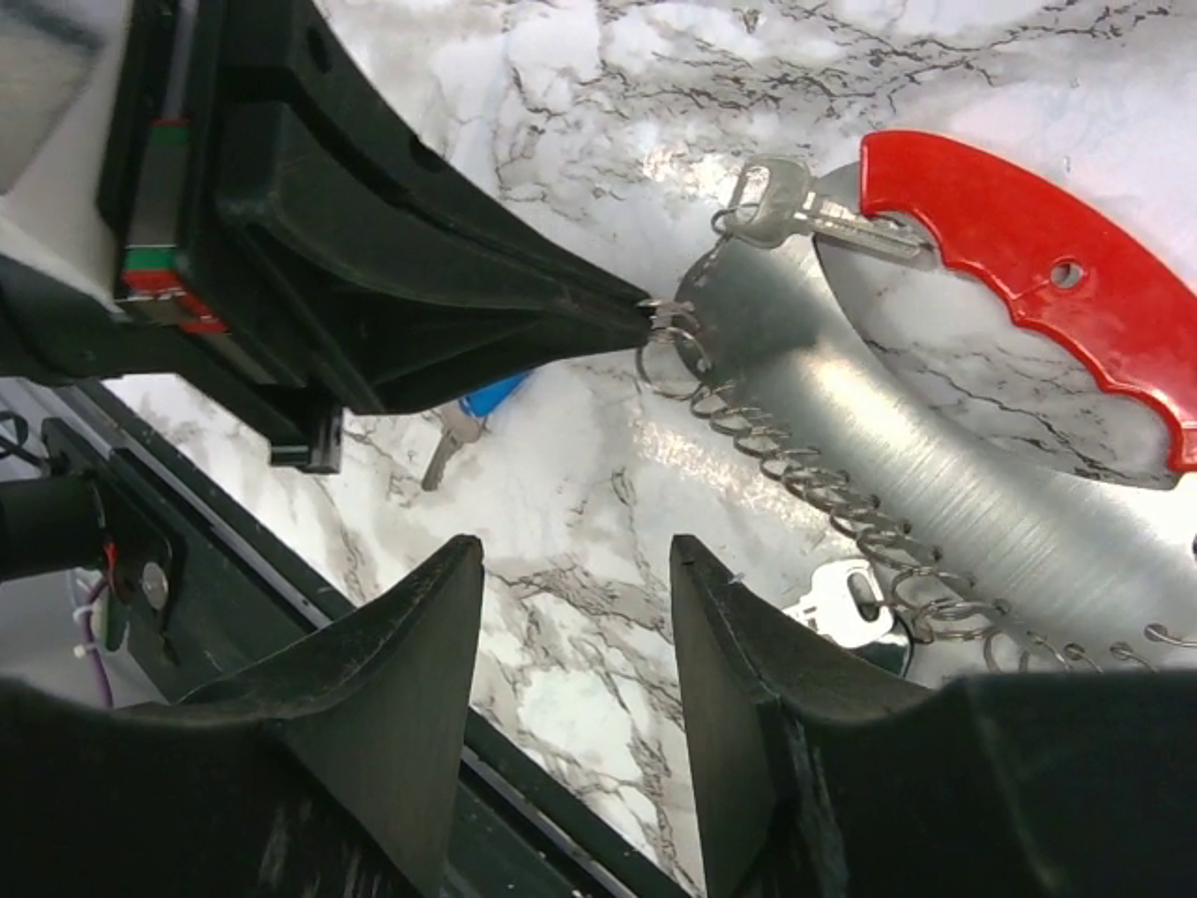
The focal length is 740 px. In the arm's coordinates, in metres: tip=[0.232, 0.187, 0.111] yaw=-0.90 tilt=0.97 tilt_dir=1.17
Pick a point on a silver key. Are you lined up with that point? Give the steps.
Silver key: at (462, 429)
Spot straight below the gripper: (763, 499)
Offset right in the picture ≈ -0.129 m
Offset up in the picture ≈ 0.021 m
Picture right, in the arm's axes = (cos(yaw), sin(yaw)) = (cos(-0.90), sin(-0.90)) = (0.622, -0.783)
Picture up, in the arm's axes = (-sin(yaw), cos(yaw)) = (0.783, 0.622)
Move = offset right × picture right + offset up × picture up = -0.129 × (0.622, -0.783) + 0.021 × (0.783, 0.622) = (-0.064, 0.114) m
New position = tip + move = (0.232, 0.187) + (-0.064, 0.114) = (0.168, 0.301) m
Distance to move = √((-0.064)² + 0.114²) = 0.131 m
Lined up (within 0.02 m)? 0.131 ≥ 0.02, so no
